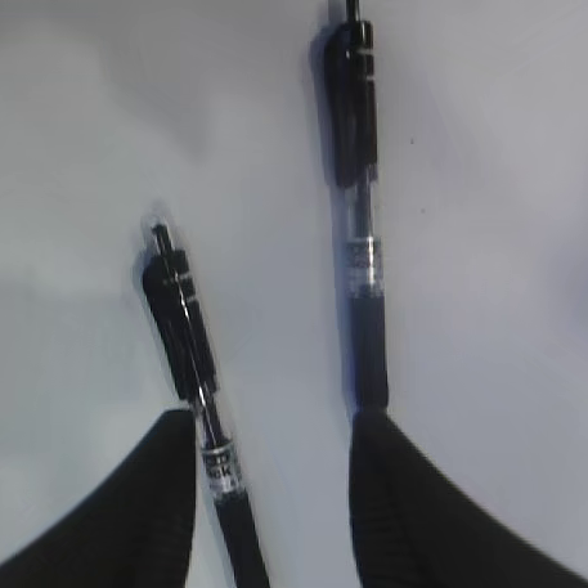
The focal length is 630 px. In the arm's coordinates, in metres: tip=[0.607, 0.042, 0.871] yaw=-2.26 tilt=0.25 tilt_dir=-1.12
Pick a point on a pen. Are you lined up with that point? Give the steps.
Pen: pixel (169, 290)
Spot straight below the gripper: (242, 340)
Offset right in the picture ≈ -0.023 m
Offset up in the picture ≈ 0.019 m
Picture right, in the arm's axes = (cos(yaw), sin(yaw)) = (cos(-2.26), sin(-2.26)) = (-0.636, -0.772)
Picture up, in the arm's axes = (-sin(yaw), cos(yaw)) = (0.772, -0.636)
Move = offset right × picture right + offset up × picture up = -0.023 × (-0.636, -0.772) + 0.019 × (0.772, -0.636) = (0.029, 0.006) m
Goal = tip + move = (0.607, 0.042) + (0.029, 0.006) = (0.636, 0.048) m
Distance to move = √(0.029² + 0.006²) = 0.030 m
Lined up (within 0.02 m)? 0.030 ≥ 0.02, so no
